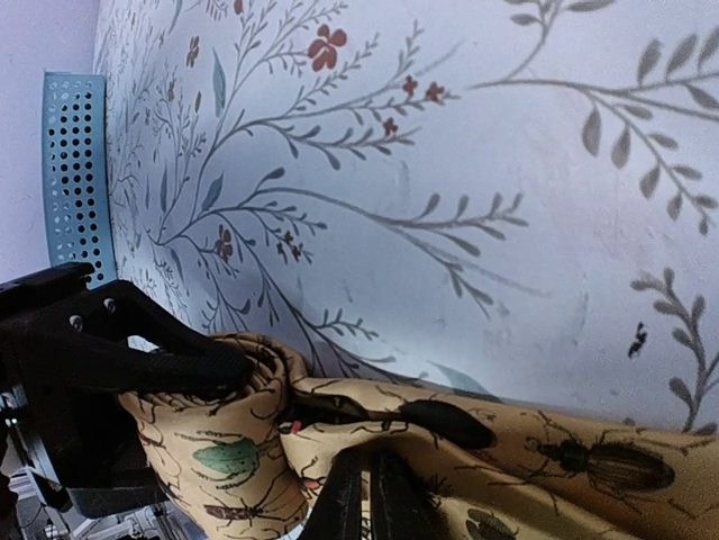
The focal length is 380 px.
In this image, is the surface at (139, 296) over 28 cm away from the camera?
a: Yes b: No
b

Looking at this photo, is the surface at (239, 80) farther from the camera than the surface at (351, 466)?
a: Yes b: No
a

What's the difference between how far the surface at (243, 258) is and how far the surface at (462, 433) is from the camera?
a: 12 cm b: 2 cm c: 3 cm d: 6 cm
d

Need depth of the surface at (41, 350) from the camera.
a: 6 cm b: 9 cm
b

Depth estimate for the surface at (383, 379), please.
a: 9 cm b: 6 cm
a

